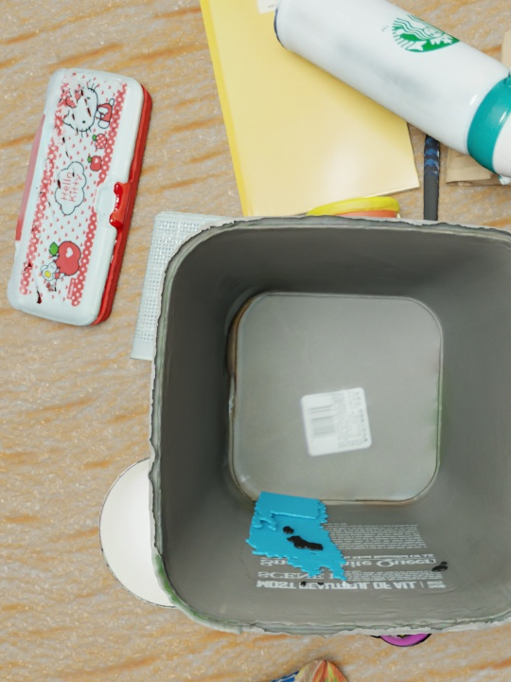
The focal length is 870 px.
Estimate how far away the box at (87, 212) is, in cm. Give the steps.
Edges: (103, 71), (53, 321)
Physical size ≈ 20.3 cm
Size in pixels = √((103 - 53)² + (321 - 71)²) = 255 px
Distance = focal length × physical size / size in pixels = 870 × 20.3 / 255 = 69.3 cm
